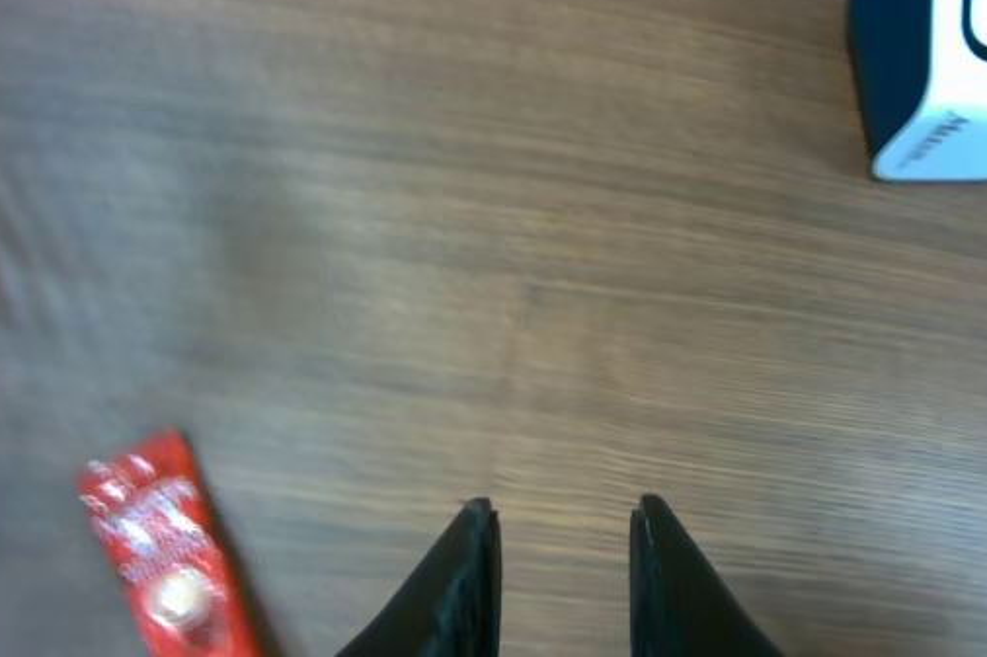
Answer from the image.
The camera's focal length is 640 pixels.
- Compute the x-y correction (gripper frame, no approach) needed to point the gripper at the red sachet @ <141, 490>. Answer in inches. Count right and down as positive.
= [-5.8, 3.1]
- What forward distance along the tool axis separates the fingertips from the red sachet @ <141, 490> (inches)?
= 3.7
